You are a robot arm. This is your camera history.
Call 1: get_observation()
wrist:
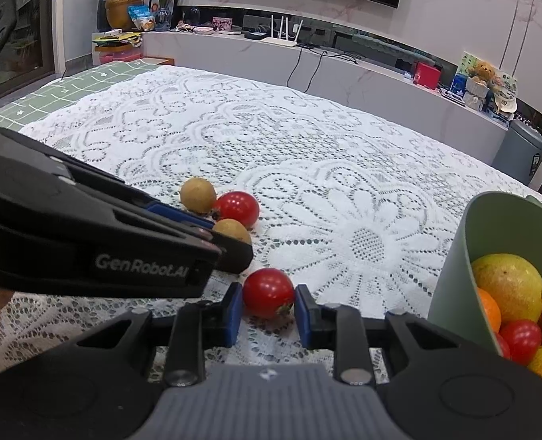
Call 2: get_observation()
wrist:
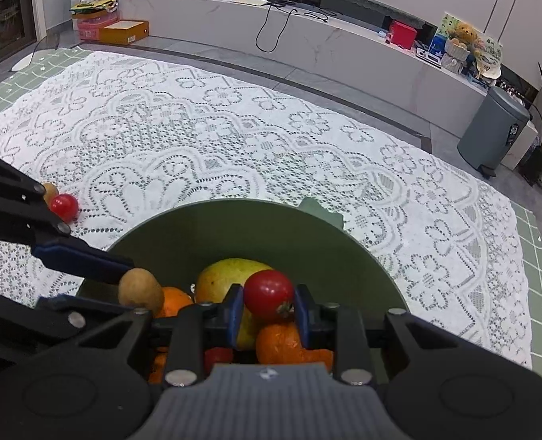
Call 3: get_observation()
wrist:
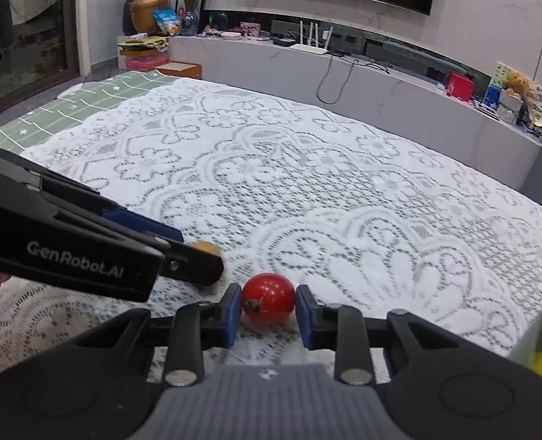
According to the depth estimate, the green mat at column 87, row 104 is 0.410 m from the camera.
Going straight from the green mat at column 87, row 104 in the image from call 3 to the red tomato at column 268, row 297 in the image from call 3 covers 0.475 m.
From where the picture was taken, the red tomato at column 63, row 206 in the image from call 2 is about 0.238 m away.
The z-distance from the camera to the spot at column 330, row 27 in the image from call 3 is 1.492 m.
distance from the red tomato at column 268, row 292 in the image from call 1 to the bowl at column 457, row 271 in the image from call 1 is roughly 0.088 m
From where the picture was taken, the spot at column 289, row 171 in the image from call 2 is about 0.342 m away.
